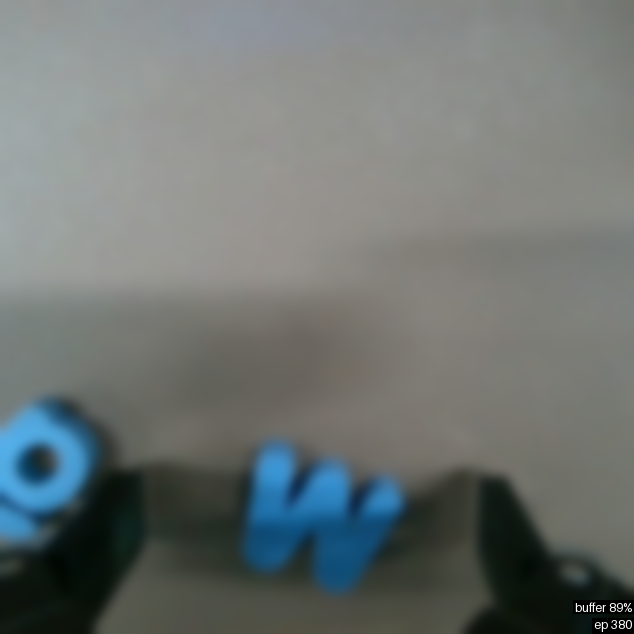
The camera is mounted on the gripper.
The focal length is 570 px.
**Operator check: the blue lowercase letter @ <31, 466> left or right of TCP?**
left

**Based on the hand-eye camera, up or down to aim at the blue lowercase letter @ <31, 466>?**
up

